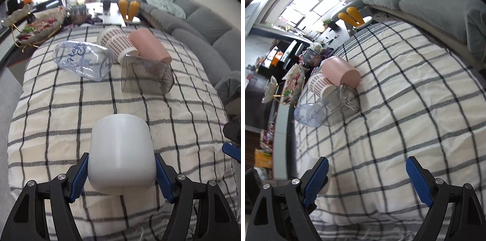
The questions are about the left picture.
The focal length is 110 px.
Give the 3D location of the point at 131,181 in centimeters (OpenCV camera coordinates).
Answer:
(0.9, 4.7, 7.7)

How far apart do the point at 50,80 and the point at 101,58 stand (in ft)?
0.419

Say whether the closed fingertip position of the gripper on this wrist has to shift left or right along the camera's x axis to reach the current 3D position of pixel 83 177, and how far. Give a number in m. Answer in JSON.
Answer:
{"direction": "left", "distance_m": 0.032}

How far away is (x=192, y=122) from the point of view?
210 millimetres

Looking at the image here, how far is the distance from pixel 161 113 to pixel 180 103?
6.2 centimetres

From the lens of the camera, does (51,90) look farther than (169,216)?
Yes

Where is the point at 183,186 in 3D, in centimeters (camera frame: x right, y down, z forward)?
(4.2, 4.3, 5.8)

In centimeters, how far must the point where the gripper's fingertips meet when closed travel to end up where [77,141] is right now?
8.0

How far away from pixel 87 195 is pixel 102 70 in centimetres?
20.5

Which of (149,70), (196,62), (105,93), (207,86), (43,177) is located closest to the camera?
(43,177)

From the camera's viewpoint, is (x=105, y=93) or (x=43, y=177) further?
(x=105, y=93)

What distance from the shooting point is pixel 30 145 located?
15.3 cm

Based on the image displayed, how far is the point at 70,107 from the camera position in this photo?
188 mm

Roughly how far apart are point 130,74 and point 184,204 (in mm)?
196

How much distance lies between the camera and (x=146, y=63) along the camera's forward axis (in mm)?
182

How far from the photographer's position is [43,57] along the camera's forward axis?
0.230m

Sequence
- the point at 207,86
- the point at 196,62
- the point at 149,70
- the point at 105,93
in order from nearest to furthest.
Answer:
the point at 149,70, the point at 105,93, the point at 207,86, the point at 196,62

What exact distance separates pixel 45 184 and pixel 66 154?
101 millimetres

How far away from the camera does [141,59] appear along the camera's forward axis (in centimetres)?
18.1

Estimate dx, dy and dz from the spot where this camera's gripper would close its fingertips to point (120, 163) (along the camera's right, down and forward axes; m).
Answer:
(-0.001, -0.010, -0.051)

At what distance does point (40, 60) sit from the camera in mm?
225

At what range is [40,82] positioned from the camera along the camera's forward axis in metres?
0.199

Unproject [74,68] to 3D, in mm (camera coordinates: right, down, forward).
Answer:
(-81, -92, 174)

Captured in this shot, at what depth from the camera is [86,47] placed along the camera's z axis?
0.519 ft

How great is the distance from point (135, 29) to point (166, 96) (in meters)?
0.311

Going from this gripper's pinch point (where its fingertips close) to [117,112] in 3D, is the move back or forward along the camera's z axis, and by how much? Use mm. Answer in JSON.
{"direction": "forward", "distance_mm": 66}

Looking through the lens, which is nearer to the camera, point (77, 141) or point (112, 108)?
point (77, 141)
